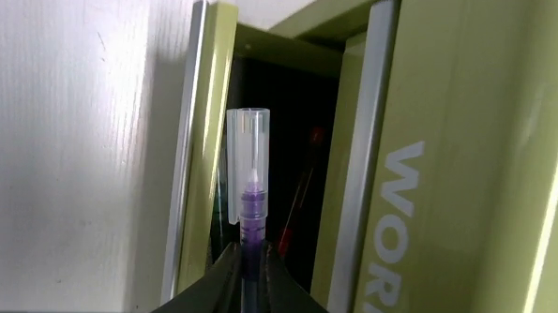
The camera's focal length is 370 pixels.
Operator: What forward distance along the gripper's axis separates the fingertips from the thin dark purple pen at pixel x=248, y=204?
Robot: 1.1cm.
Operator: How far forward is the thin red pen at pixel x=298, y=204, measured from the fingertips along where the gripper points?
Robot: 8.6cm.
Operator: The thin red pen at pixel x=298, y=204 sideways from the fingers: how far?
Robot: Right 2.7cm.
